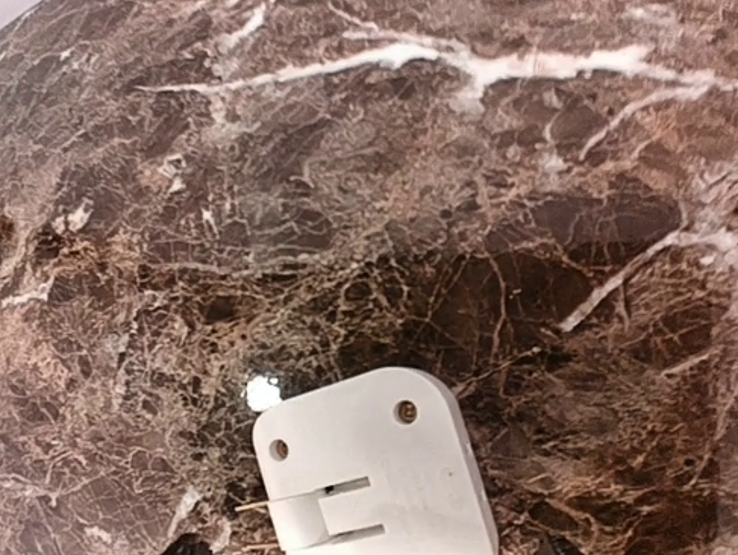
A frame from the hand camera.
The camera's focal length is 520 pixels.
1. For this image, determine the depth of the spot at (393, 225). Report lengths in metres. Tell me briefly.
0.149 metres, roughly.
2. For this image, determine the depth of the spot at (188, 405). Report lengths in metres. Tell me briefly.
0.161 metres, roughly.
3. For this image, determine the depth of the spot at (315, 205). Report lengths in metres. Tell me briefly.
0.159 metres, roughly.
